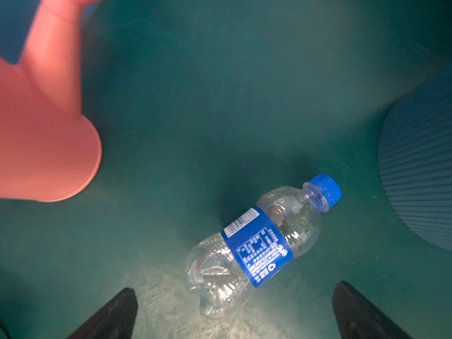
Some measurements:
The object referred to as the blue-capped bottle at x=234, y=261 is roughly 6.0 inches long.
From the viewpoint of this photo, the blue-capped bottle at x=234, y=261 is 6.2 inches away.
